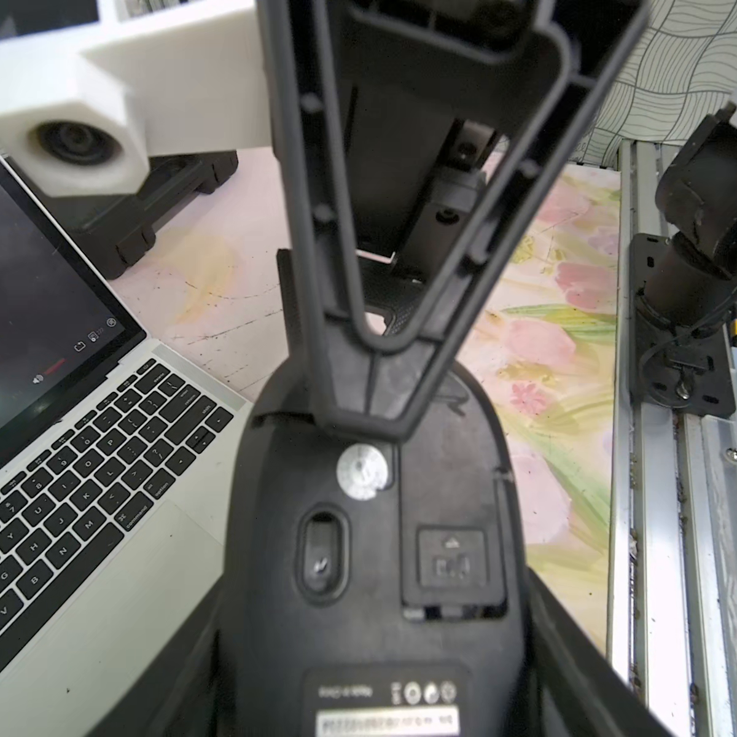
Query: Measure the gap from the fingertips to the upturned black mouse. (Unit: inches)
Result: 1.2 inches
